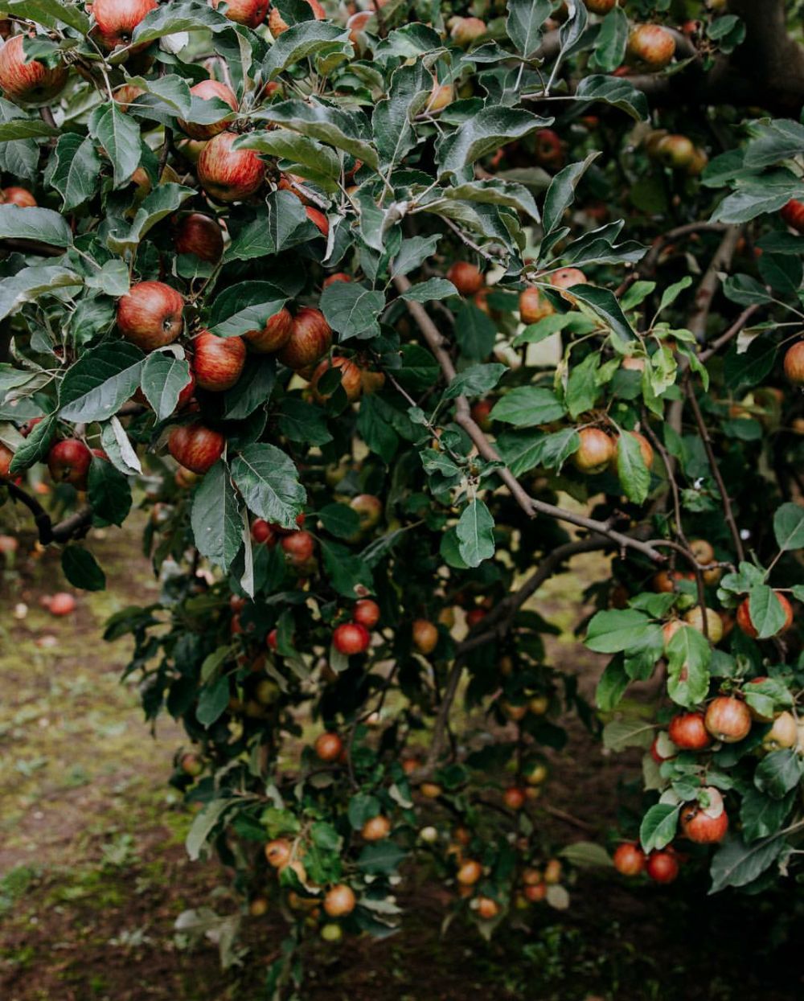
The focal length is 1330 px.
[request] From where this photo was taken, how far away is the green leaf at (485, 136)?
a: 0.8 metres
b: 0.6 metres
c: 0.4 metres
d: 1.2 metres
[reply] d
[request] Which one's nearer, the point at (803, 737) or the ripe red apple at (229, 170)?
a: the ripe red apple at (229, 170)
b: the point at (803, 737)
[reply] a
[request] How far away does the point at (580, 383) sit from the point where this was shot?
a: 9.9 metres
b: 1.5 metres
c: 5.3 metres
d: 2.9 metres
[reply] b
